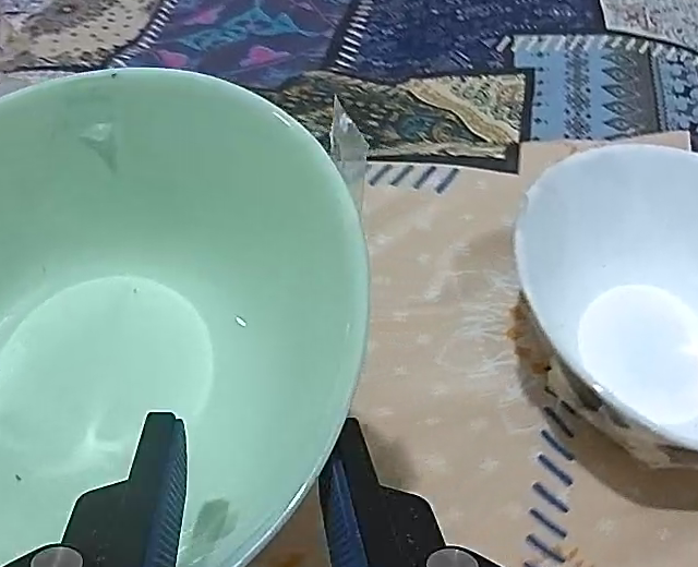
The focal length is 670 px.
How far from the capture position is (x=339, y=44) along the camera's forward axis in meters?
0.53

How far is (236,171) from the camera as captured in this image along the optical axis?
159 millimetres

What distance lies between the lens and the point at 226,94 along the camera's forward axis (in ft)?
0.51

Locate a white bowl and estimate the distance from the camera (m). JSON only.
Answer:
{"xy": [695, 305], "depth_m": 0.260}

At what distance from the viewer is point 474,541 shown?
20.1cm

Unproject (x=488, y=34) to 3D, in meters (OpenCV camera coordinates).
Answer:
(0.105, -0.179, 0.461)

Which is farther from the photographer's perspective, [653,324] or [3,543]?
[653,324]

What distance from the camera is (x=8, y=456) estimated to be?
155 millimetres

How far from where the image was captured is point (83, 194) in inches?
6.92

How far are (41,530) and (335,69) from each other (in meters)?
0.43

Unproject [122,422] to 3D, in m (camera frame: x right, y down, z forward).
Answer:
(-0.056, 0.035, 0.161)

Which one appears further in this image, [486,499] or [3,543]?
[486,499]

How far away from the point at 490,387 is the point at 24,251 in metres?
0.17

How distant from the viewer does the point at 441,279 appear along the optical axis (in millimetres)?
274

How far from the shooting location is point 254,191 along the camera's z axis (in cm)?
15.6

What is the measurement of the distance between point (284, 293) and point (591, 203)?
0.16m

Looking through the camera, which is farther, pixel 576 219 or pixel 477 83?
pixel 477 83

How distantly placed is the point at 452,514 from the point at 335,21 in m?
0.46
